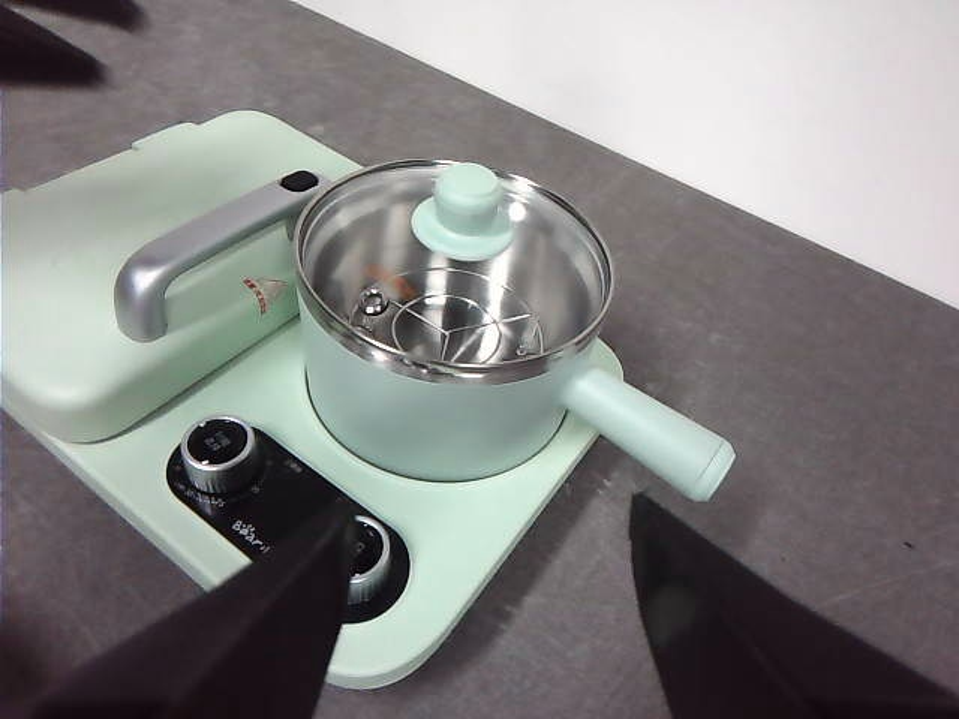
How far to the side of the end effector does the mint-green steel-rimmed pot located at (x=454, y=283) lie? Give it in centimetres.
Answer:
2.1 cm to the left
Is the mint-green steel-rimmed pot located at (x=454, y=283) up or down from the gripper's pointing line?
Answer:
down
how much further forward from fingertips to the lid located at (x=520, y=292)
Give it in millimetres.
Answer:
265 mm
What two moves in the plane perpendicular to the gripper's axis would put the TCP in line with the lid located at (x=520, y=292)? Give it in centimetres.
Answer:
1.6 cm to the right and 3.2 cm down
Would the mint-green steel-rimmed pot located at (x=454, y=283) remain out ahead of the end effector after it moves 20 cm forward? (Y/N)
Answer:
Y
